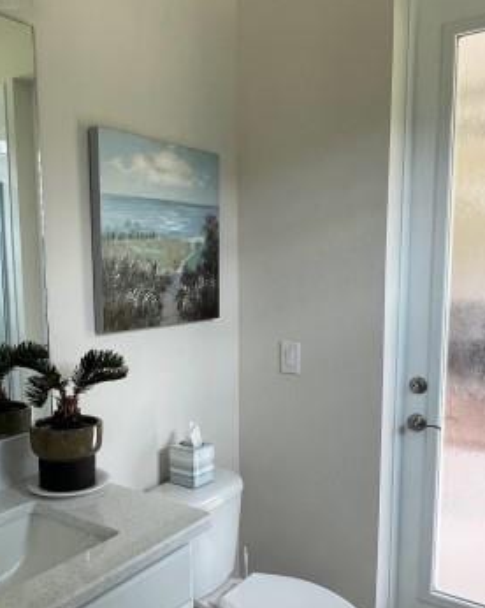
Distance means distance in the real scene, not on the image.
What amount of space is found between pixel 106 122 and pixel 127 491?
3.41 ft

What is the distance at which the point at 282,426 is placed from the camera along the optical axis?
2.55 meters

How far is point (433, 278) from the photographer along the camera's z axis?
2416 mm

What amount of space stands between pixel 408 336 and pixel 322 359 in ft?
0.99

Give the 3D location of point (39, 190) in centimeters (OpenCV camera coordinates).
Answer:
(-52, -29, 177)

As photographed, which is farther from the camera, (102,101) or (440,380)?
(440,380)

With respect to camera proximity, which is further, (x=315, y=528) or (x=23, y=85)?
(x=315, y=528)

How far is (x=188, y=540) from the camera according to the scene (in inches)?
56.6

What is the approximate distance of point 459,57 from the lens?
2.36 metres

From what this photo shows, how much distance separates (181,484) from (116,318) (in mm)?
578

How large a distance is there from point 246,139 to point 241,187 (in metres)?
0.16

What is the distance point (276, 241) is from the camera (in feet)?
8.30

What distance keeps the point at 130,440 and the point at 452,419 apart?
1.09m

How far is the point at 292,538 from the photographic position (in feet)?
8.33

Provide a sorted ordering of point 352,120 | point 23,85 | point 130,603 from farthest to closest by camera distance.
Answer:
point 352,120
point 23,85
point 130,603

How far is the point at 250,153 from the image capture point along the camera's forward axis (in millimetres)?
2569

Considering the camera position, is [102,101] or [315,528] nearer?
[102,101]

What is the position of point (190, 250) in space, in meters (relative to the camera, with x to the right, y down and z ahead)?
(-0.18, -0.17, 2.29)

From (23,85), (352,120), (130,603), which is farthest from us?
(352,120)

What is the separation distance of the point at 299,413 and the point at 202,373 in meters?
0.39

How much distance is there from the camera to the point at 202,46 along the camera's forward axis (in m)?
2.41

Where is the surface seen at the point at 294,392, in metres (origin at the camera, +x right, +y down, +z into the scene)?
(0.18, 0.33, 2.51)

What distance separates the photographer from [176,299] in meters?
2.22
